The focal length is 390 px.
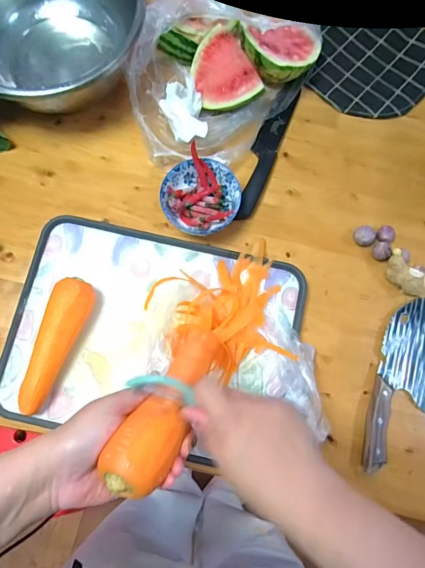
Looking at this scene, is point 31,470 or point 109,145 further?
point 109,145

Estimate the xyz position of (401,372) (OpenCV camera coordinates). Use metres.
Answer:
(0.262, 0.122, 0.545)

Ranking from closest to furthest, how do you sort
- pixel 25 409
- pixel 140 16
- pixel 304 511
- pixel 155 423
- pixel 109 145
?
pixel 304 511
pixel 155 423
pixel 25 409
pixel 140 16
pixel 109 145

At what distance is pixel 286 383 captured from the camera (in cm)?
49.9

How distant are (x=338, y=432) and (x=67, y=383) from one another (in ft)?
1.214

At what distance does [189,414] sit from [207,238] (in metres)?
0.302

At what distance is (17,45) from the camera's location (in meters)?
0.630

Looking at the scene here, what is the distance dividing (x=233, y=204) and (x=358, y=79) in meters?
0.309

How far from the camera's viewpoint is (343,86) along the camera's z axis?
626mm

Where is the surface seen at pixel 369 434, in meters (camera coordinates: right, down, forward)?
(0.207, 0.198, 0.518)

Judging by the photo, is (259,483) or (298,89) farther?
(298,89)

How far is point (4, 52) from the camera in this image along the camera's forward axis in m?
0.621

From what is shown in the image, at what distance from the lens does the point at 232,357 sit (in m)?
0.522

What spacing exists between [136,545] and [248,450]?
1.116ft

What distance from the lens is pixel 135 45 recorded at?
1.823 ft

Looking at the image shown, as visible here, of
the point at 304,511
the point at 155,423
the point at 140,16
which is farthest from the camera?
the point at 140,16

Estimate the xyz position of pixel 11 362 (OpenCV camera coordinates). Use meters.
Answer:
(-0.269, 0.105, 0.526)

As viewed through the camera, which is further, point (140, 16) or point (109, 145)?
point (109, 145)

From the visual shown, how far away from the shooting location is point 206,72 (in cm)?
59.4

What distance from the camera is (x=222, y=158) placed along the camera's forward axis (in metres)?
0.576

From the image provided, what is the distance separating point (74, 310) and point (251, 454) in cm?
29.5

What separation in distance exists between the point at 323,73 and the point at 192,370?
0.517 meters

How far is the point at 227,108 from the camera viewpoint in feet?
1.912
